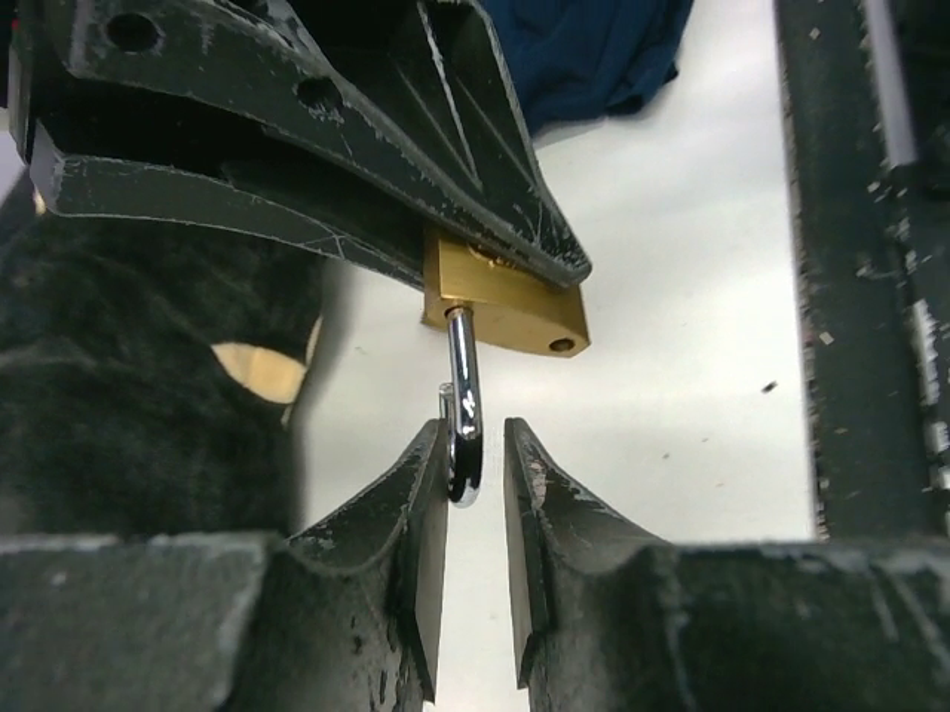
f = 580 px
[request] Check: the brass padlock lies to the left of the end effector?
[A] No
[B] Yes
[reply] [A] No
[request] tcp to the brass padlock along the approach axis, how far
In cm, please.
[reply] 2 cm
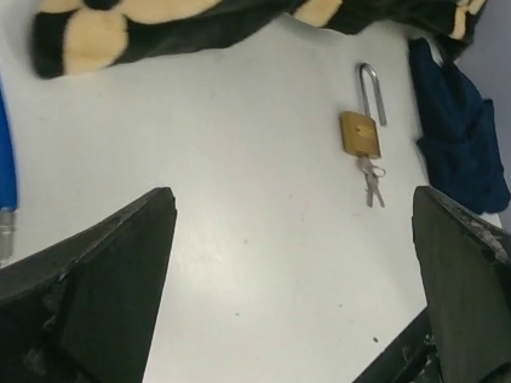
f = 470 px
[request] Check: the padlock lies to the left of the end effector?
[A] Yes
[B] No
[reply] [B] No
[request] tcp to the padlock along the approach axis, how far
[A] 17 cm
[B] 25 cm
[reply] [B] 25 cm
